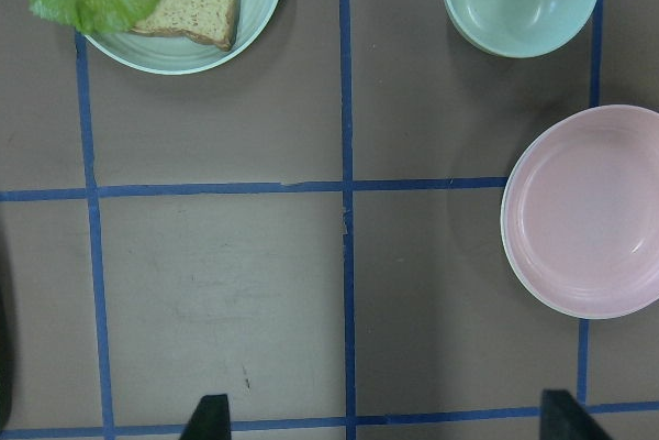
> tcp to the pink plate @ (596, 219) along the approach axis, how far
(in inches)
13.8 inches
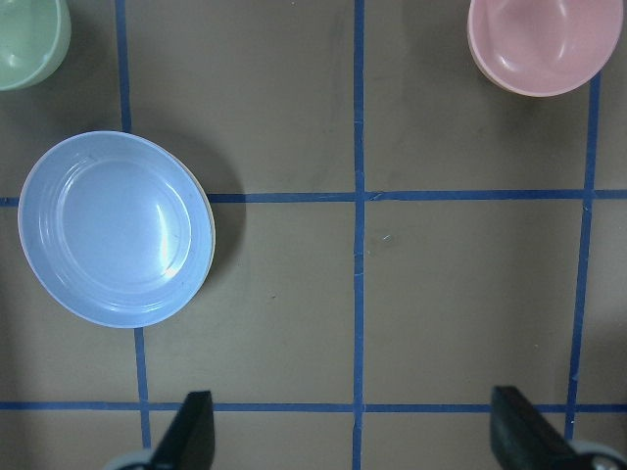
> tcp to the blue plate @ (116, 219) along the approach axis, how far
(in inches)
13.1 inches
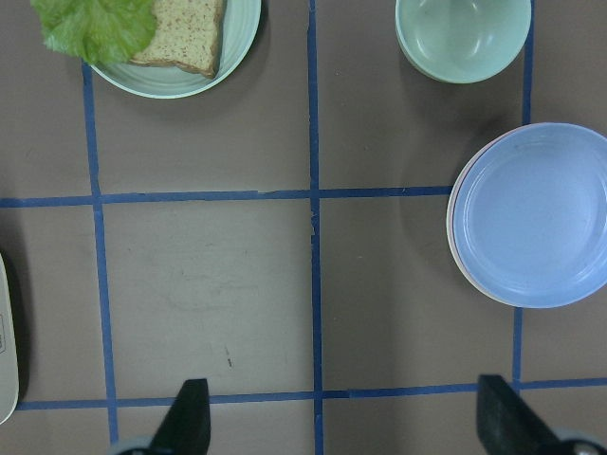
> tcp to the blue plate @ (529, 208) along the approach axis, how far
(in inches)
13.8 inches
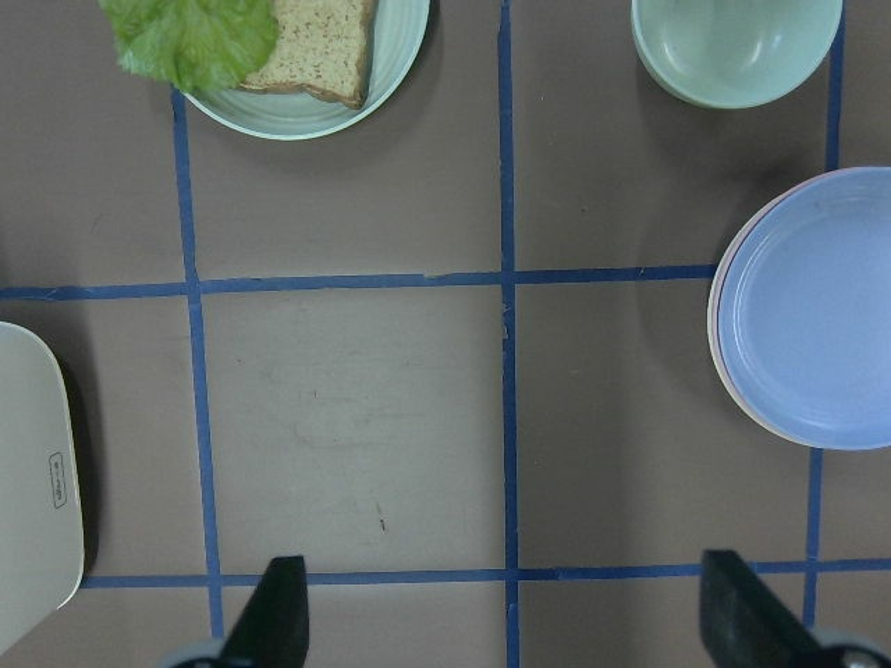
> tcp to the blue plate @ (805, 292) along the approach axis, how far
(in inches)
13.1 inches
